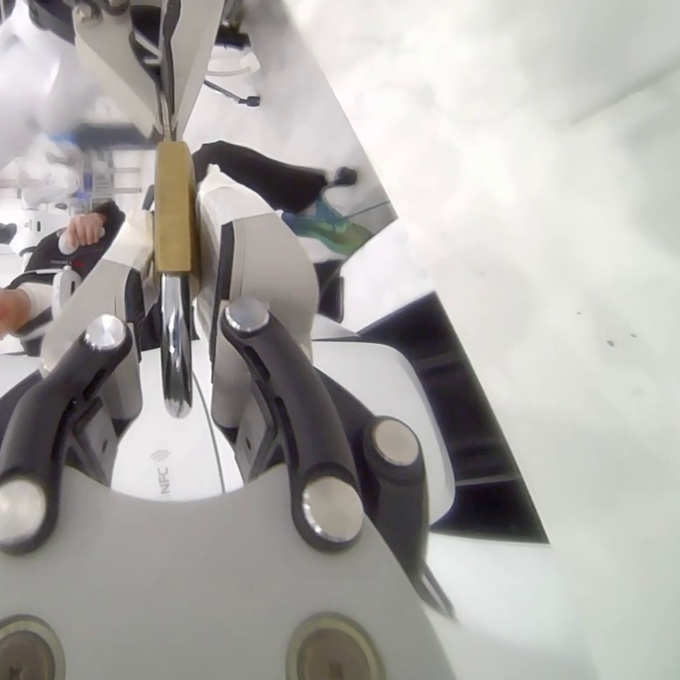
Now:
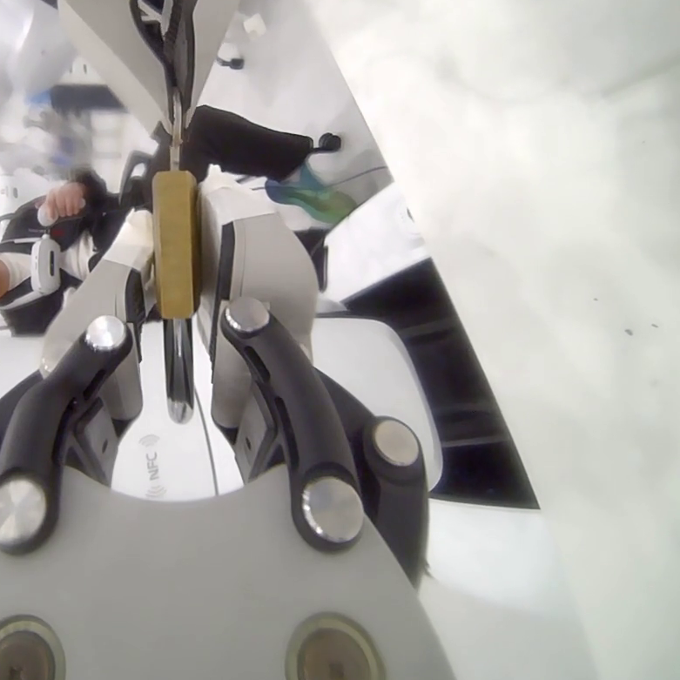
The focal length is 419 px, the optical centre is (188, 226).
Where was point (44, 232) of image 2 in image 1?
[66, 263]
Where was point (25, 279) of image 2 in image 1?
[46, 309]
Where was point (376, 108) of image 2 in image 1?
[374, 140]
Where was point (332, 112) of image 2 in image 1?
[346, 147]
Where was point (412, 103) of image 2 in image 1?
[406, 135]
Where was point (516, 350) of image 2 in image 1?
[511, 366]
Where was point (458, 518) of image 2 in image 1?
[482, 557]
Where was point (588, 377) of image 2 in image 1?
[577, 389]
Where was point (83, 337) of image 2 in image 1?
on the gripper
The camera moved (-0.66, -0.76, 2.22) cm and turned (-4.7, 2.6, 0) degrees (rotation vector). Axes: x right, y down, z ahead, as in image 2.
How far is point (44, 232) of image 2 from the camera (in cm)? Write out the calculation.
Same point in image 1: (66, 263)
Lens distortion: small
Corrected for the turn = (66, 263) rotated by (4.7, -2.6, 0) degrees = (46, 229)
Shift in y = 229 - 232 = -3 px, too small to triangulate
Depth by eye ≈ 117.4 cm
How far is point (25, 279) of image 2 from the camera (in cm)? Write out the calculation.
Same point in image 1: (46, 309)
Lens distortion: small
Corrected for the turn = (46, 309) rotated by (4.7, -2.6, 0) degrees = (26, 275)
Shift in y = 275 - 279 = -4 px, too small to triangulate
Depth by eye ≈ 113.4 cm
